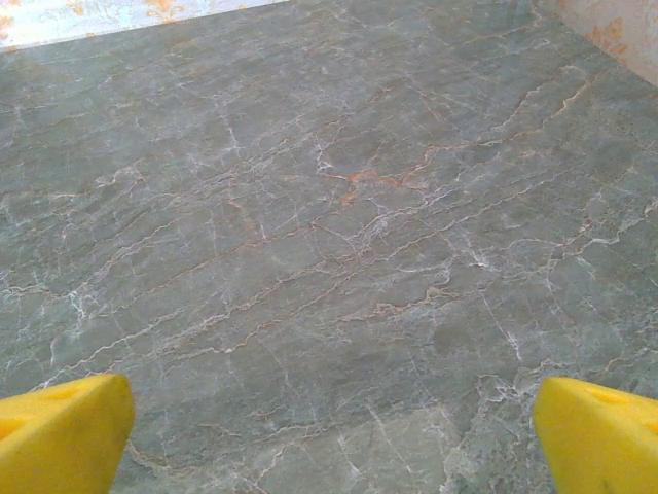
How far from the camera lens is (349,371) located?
0.157 metres

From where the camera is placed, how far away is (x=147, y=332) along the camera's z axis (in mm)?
174

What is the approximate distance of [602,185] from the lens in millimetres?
208

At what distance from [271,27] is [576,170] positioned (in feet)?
0.907

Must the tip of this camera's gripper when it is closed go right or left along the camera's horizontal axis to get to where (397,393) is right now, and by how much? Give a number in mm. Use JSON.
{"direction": "right", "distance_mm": 24}

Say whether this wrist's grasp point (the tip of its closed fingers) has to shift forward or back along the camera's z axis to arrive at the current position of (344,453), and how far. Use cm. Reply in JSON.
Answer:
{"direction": "forward", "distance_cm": 4.6}

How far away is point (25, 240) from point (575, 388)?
0.254 meters

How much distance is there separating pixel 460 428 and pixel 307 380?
5.8 cm

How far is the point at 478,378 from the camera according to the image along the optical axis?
15.2 centimetres

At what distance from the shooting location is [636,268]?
17.6 centimetres

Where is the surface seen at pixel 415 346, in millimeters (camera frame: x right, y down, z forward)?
(33, 41, 161)

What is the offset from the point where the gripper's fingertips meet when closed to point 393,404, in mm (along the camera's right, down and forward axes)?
(22, 24, 55)

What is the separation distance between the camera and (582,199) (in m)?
0.203

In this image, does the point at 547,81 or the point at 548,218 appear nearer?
the point at 548,218

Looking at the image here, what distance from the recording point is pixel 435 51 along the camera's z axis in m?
0.305

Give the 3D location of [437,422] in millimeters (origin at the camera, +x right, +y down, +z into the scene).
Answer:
(37, 64, 143)

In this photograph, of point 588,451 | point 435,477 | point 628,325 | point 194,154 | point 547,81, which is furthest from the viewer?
point 547,81

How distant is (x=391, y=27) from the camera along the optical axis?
1.105 ft

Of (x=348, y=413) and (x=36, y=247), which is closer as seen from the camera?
(x=348, y=413)

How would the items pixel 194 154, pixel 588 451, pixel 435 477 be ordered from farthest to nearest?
1. pixel 194 154
2. pixel 435 477
3. pixel 588 451

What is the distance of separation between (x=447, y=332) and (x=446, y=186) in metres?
0.086

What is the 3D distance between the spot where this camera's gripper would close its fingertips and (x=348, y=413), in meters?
0.061

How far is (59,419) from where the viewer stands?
7.1 centimetres

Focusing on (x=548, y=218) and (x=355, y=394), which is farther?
(x=548, y=218)

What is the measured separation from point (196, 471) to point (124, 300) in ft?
0.282

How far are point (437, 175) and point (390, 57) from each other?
0.445ft

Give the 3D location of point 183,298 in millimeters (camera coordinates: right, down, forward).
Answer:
(-68, 25, 183)
